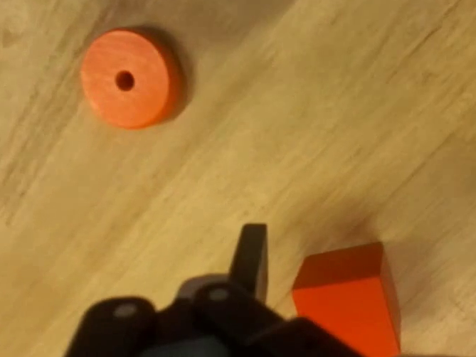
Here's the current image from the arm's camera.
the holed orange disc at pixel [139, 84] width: 0.037 meters.
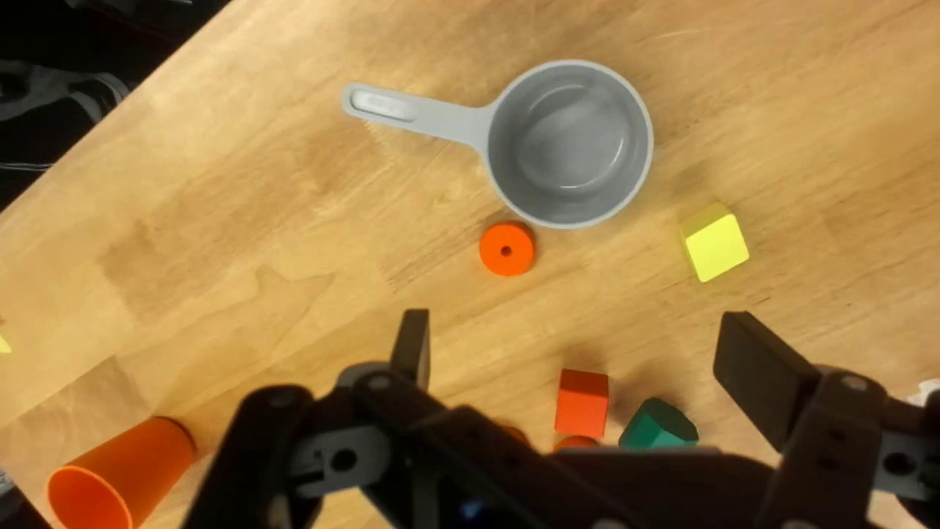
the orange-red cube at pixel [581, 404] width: 0.033 meters.
